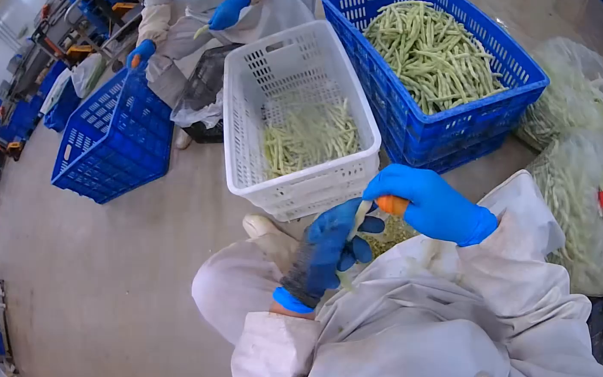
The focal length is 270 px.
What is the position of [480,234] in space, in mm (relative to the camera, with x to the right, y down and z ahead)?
(191, 46, 234)

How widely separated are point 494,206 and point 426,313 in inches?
8.84

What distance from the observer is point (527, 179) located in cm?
34.7

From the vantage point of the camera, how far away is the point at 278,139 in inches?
40.34

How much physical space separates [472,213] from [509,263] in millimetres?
71

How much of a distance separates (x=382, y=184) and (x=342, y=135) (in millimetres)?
699

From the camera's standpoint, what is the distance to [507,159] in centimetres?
84.0

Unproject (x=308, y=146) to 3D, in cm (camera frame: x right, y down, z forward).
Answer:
(2.5, -16.4, 101.9)

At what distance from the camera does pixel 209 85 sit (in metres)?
1.206

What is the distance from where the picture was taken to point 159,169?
1226 millimetres

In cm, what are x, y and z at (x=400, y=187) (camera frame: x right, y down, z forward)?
(10.8, -0.2, 27.5)

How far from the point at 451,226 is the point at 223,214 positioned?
2.976 ft

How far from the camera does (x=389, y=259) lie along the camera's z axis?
0.618 m

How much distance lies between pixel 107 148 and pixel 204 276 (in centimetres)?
93.9

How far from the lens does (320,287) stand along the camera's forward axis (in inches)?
12.61

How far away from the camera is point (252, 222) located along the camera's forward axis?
91.0 centimetres

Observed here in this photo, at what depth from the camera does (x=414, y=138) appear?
600 millimetres
